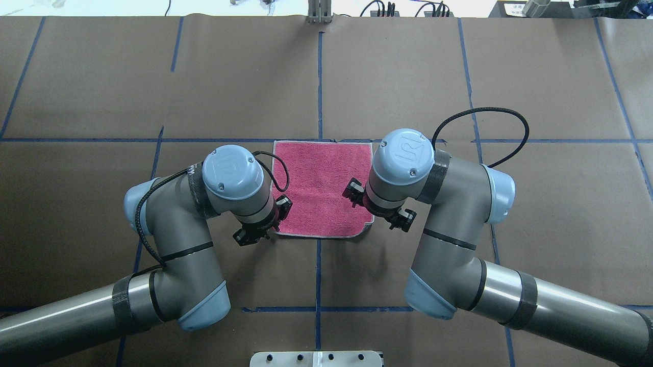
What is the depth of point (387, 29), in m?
1.028
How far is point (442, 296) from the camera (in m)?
0.475
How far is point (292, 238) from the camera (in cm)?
81.0
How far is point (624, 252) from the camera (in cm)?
80.4
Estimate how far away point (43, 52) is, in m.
0.982
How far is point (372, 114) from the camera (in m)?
0.929
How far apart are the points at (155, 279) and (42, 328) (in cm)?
14.3
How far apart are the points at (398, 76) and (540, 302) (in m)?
0.682
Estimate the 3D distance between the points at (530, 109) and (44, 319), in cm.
108.0
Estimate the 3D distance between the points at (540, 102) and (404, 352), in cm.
72.1
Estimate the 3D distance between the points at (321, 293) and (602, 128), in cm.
82.5
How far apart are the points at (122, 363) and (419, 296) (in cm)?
61.7
